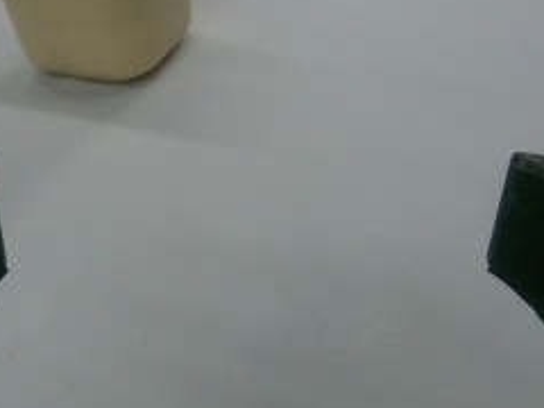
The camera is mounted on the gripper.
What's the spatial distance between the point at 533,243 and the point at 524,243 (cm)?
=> roughly 0.2 centimeters
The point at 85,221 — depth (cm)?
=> roughly 18.9 centimeters
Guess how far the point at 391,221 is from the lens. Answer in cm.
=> roughly 18.8 centimeters
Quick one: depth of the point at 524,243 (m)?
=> roughly 0.089 meters
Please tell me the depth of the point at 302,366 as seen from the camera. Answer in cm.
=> roughly 14.7 centimeters
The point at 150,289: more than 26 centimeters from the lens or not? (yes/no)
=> no
